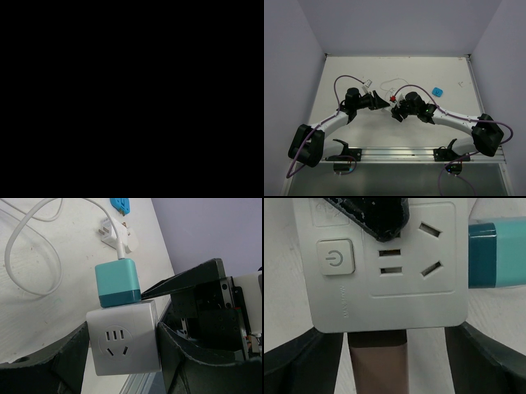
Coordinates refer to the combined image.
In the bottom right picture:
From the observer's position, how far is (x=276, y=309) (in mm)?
258

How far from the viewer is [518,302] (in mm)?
246

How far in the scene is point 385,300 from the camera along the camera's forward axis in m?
0.10

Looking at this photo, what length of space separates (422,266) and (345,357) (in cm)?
17.9

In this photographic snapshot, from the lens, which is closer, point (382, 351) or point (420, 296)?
point (420, 296)

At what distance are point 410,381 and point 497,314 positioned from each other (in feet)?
0.32

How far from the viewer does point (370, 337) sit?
0.390 ft

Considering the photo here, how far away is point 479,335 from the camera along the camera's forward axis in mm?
109

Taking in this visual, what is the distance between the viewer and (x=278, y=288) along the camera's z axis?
0.848ft

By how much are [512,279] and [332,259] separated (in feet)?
0.23

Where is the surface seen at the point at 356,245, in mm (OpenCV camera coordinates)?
(-13, -17, 92)

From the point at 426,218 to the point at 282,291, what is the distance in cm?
20.7

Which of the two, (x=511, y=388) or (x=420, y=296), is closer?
(x=511, y=388)

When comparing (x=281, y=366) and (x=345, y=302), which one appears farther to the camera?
(x=345, y=302)

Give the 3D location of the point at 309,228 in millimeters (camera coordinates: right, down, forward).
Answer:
(-29, -23, 92)

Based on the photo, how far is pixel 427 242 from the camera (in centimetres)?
9.1

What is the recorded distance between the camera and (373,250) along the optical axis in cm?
9.2
